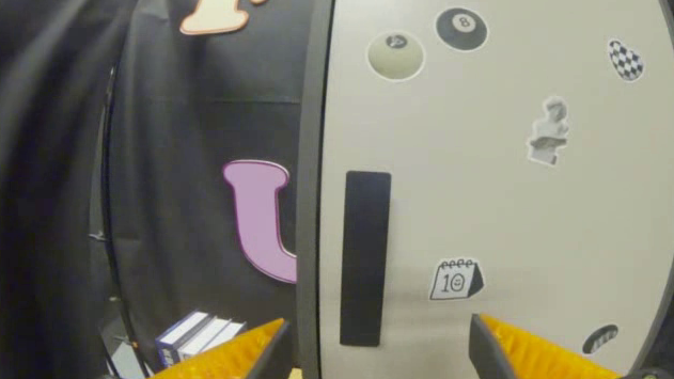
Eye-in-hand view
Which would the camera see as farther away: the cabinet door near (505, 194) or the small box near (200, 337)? The small box.
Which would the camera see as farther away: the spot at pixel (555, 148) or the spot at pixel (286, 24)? The spot at pixel (286, 24).
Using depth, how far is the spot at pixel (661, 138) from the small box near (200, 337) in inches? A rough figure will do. 29 in.
